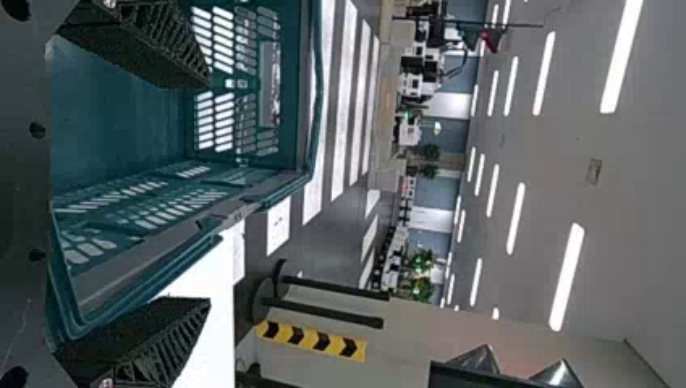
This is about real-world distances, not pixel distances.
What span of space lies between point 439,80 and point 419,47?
1.608 meters

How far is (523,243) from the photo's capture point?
552.5cm

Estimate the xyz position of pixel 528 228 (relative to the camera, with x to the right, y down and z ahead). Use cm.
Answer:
(285.5, 56.3, 539.0)

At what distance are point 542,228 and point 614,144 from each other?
1814 mm

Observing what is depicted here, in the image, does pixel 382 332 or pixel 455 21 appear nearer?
pixel 382 332

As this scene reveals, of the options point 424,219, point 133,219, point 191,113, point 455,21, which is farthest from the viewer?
point 424,219

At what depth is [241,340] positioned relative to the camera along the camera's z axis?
7.604 ft

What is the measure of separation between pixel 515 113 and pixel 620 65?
4015mm

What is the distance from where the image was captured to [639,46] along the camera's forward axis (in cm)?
304.1

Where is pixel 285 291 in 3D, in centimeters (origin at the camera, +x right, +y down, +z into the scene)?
(-48.3, 83.6, 294.3)

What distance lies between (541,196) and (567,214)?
101.8cm

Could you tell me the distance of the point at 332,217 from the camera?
170.80 inches

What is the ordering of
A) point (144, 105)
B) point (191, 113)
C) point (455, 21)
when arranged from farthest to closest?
1. point (455, 21)
2. point (191, 113)
3. point (144, 105)

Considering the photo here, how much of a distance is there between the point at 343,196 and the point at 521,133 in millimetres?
3894

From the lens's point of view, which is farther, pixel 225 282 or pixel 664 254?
pixel 664 254

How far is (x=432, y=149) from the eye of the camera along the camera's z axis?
14.200m

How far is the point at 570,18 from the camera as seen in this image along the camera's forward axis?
4.763 meters

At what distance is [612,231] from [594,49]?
7.159 ft

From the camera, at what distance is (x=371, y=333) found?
2.552 meters

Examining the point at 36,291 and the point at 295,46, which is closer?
the point at 36,291

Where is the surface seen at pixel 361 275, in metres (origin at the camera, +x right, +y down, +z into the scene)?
(0.389, 1.762, 7.418)

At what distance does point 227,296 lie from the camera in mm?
554

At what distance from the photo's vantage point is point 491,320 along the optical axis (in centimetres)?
282.6
